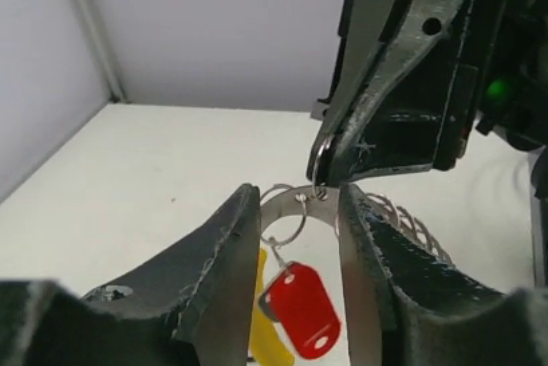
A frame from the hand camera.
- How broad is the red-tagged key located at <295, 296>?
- around 0.021 metres
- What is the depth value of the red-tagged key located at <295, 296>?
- around 0.201 metres
